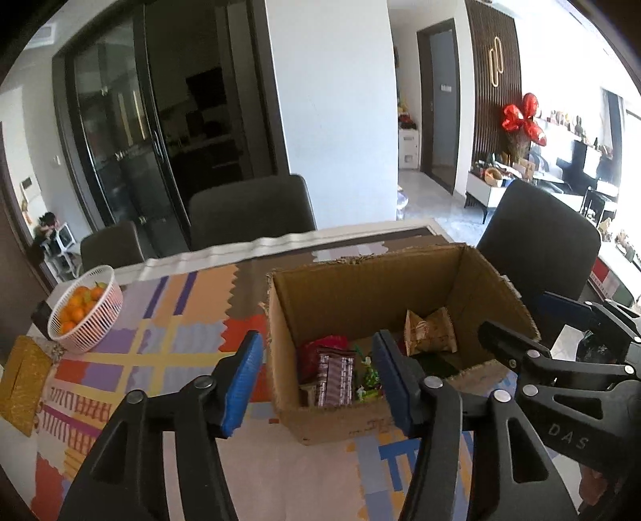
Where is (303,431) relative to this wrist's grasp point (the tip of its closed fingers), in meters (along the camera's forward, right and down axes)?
(0.046, -0.011, 0.100)

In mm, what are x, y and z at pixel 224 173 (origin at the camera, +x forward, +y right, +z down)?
(2307, -977, -1036)

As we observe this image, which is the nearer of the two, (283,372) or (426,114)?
(283,372)

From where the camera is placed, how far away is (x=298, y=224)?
68.8 centimetres

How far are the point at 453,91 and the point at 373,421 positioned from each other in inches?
142.77

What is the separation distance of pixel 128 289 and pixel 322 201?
3.564 ft

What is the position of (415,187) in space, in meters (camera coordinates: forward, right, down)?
(2.665, 1.178, -1.016)

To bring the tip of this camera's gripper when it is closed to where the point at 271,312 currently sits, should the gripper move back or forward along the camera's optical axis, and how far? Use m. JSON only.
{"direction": "forward", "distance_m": 0.075}

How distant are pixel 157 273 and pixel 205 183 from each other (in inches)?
84.34

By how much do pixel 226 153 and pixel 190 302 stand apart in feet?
7.160

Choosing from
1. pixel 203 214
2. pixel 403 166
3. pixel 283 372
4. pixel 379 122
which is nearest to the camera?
pixel 283 372

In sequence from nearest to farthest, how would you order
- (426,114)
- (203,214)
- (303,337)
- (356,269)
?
(356,269) → (303,337) → (203,214) → (426,114)

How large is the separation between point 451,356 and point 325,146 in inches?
45.66

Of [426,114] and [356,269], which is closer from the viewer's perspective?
[356,269]

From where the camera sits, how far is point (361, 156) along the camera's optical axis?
120.0cm

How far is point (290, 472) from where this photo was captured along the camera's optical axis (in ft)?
0.692

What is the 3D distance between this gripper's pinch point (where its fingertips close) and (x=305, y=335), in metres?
0.194

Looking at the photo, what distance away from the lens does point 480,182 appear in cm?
177.9

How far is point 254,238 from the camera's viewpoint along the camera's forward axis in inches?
27.13

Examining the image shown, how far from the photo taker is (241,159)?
138.9cm

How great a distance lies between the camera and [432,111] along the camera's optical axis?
8.373ft

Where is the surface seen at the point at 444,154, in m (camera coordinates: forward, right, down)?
(2.735, 1.722, -1.603)

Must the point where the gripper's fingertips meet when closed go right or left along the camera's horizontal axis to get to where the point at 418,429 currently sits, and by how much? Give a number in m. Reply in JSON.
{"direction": "right", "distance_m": 0.034}

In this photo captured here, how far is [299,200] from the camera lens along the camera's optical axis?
672 mm

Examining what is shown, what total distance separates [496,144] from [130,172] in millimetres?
3161

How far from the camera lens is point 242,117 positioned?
1193 mm

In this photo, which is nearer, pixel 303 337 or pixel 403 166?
pixel 303 337
